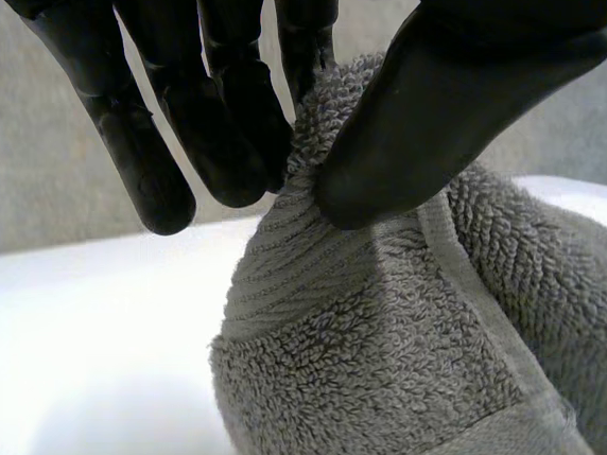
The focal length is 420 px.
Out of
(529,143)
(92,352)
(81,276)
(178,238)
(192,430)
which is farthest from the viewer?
(529,143)

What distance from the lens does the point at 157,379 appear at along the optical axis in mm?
317

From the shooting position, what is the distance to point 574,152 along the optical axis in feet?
3.35

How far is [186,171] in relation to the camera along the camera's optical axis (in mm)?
678

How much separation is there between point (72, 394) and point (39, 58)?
482mm

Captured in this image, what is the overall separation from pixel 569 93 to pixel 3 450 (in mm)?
1151

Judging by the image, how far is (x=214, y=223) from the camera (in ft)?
2.35

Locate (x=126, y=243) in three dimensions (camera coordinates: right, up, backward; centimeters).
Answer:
(-27.4, -2.5, -63.6)

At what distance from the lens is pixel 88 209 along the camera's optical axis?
63.9cm

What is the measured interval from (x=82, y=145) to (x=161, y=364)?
423mm

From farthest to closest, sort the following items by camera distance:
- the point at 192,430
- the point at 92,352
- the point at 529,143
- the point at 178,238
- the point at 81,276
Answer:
the point at 529,143, the point at 178,238, the point at 81,276, the point at 92,352, the point at 192,430

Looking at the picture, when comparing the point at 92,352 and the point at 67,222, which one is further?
the point at 67,222

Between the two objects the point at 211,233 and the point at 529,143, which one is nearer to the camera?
the point at 211,233

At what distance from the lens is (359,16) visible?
72.2 cm

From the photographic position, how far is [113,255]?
58.6cm

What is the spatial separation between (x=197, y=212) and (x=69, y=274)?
235 mm

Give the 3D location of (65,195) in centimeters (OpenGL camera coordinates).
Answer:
(-36.4, 4.9, -62.1)

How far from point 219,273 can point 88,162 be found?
0.30 m

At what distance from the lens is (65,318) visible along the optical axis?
1.363ft

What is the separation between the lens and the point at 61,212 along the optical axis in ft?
2.05

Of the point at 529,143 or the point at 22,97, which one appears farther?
the point at 529,143

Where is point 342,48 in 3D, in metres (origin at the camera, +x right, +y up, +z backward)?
(0.067, 0.313, -0.726)

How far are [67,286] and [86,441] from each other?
277 mm
